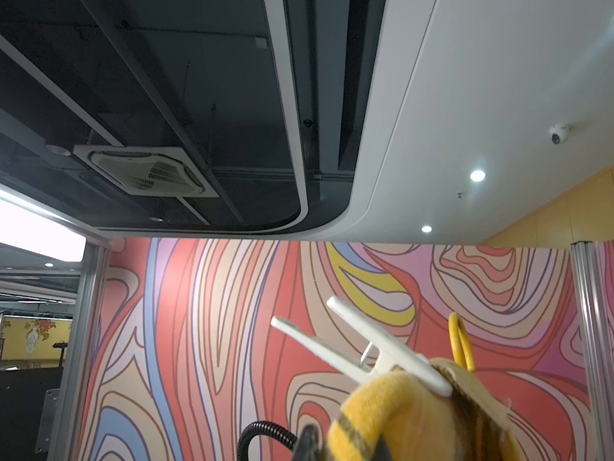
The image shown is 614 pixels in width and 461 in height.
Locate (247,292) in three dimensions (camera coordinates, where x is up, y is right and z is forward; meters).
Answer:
(-0.121, -0.120, 0.704)

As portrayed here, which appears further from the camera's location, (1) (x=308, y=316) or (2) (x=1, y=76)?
(2) (x=1, y=76)

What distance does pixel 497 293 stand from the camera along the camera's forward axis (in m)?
0.670

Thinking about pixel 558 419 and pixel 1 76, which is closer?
pixel 558 419

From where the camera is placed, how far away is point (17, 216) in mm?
531

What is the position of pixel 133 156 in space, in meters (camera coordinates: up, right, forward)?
(0.540, -1.375, 2.917)

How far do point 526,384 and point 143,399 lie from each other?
0.756 m

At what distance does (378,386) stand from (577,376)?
80.3 centimetres

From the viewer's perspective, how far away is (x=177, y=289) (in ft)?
2.346

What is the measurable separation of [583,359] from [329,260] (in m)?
0.566

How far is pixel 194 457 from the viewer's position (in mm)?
628

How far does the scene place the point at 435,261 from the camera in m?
0.698

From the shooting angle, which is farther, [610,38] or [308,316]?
[610,38]

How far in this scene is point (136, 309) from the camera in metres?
0.710

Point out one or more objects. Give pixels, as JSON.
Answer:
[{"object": "white clothespin", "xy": [398, 355]}]

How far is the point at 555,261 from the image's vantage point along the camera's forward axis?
26.75 inches

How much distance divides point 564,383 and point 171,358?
794mm

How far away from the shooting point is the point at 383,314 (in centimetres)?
67.5
